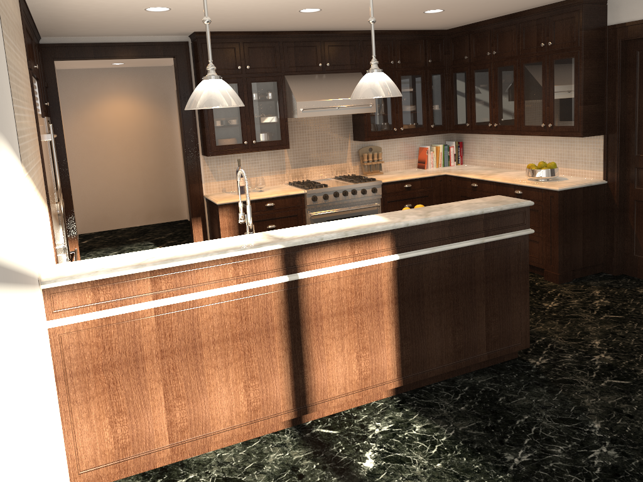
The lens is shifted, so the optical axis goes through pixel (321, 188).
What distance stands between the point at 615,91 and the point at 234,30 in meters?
3.68

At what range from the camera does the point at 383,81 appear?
3236 millimetres

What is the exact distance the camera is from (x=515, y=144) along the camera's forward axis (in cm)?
631

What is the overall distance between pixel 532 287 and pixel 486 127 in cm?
198

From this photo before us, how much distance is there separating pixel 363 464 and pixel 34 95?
2.91 m

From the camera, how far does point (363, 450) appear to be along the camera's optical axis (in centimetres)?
288

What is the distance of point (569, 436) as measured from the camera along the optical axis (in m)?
2.89

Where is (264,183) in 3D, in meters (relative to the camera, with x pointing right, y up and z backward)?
(-0.62, 0.05, -5.94)

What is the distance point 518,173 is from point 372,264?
3.53 metres

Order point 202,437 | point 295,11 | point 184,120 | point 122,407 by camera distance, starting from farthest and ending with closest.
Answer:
point 184,120, point 295,11, point 202,437, point 122,407

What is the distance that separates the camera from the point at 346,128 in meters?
6.65

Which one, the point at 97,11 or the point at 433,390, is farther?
the point at 97,11

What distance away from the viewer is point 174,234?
8.39m

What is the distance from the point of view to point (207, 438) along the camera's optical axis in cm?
286

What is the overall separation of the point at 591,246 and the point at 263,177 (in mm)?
3340

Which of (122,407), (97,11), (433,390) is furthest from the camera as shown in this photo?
(97,11)

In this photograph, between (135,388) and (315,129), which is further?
(315,129)

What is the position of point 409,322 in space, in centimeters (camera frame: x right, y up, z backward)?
(53, -80, -330)

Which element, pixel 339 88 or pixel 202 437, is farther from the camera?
pixel 339 88

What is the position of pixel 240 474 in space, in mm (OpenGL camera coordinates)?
(-405, -1421, -2758)

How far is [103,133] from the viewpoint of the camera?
8849mm

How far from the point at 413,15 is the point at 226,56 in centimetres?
192

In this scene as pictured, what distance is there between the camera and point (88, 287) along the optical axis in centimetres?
254
